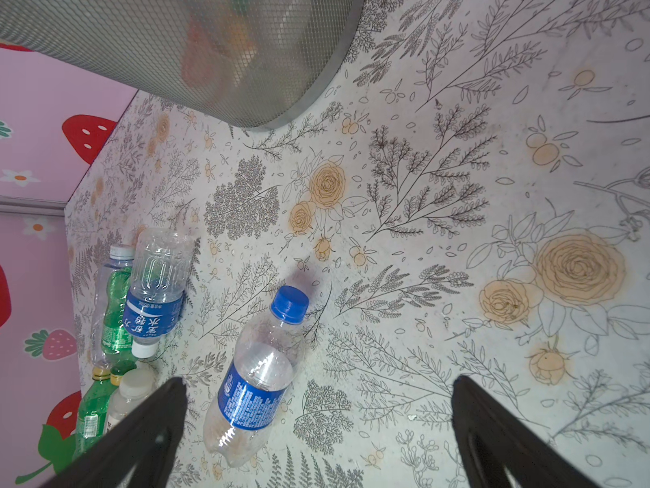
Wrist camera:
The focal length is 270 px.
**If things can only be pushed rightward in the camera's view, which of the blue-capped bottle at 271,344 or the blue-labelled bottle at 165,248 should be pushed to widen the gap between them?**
The blue-capped bottle

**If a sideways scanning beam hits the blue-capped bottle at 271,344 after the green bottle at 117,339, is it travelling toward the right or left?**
Right

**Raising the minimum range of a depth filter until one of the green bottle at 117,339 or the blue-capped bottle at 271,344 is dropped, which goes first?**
The blue-capped bottle

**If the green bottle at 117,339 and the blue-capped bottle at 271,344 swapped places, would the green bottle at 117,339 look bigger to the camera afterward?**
Yes

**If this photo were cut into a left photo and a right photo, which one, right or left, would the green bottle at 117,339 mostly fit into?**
Left

